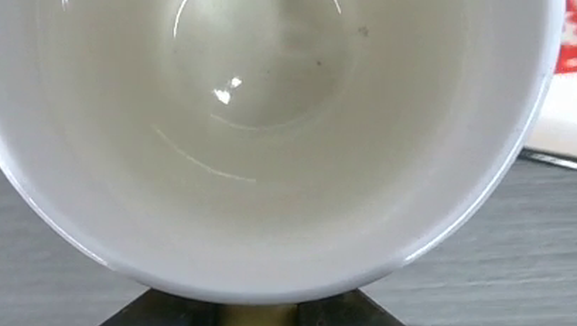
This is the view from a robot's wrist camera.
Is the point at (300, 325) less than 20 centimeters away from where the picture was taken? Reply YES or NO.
YES.
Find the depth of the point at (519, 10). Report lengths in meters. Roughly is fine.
0.09 meters.
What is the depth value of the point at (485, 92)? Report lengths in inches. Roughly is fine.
4 inches.
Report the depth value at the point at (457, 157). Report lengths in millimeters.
94 millimeters.
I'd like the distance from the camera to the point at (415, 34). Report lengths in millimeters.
113 millimeters.
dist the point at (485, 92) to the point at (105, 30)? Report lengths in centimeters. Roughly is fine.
7 centimeters.
